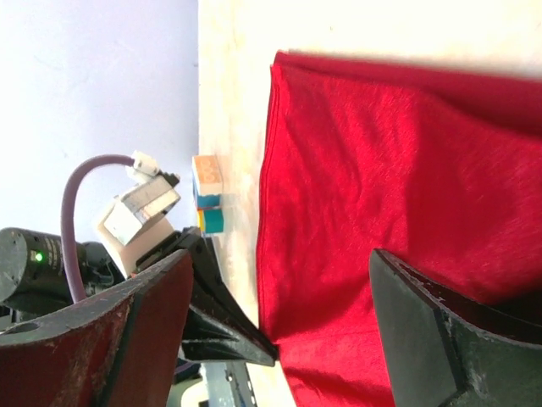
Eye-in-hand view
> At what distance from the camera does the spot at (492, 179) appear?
9.3 cm.
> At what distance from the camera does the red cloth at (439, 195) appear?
11.4 cm.
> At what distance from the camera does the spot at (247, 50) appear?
32.0 cm.
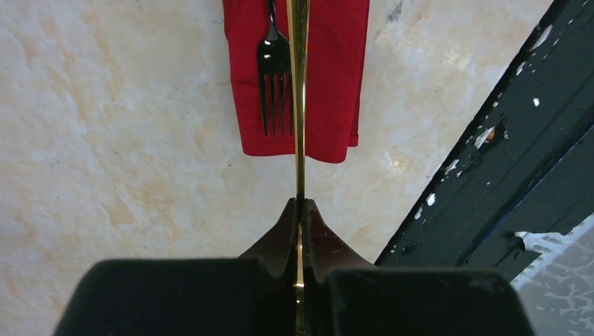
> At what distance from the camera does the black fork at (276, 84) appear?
19.0 cm.
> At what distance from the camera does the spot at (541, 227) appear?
23.8 cm.
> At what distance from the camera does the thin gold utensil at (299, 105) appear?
13.5 cm.
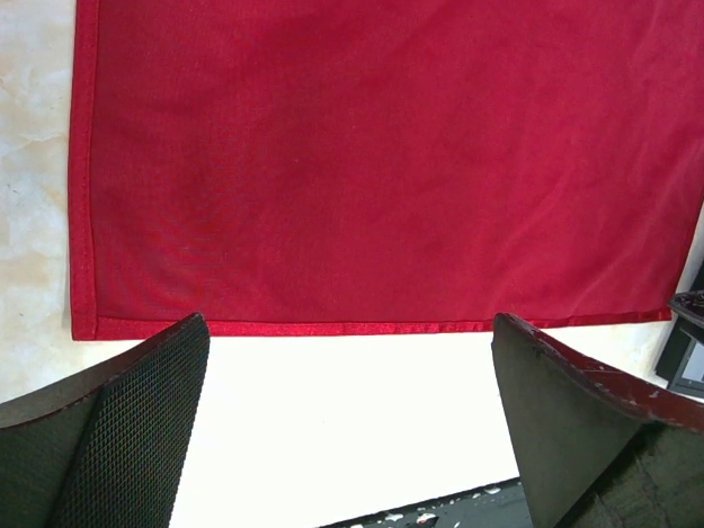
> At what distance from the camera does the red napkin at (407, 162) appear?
27.2 cm.
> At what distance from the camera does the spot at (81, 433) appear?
8.0 cm.
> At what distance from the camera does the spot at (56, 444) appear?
7.3 cm.
